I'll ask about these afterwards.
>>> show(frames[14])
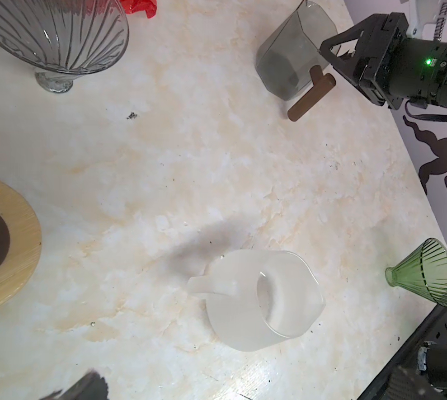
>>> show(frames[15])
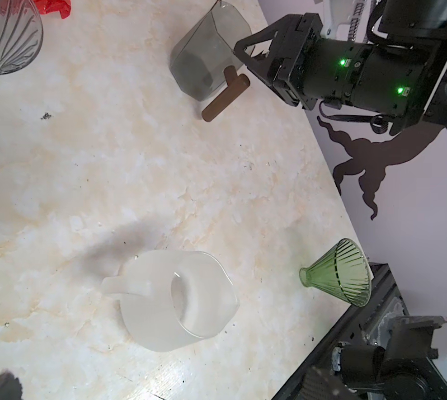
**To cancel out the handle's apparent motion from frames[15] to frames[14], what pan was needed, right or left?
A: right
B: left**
A

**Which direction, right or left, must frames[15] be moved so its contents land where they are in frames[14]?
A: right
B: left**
A

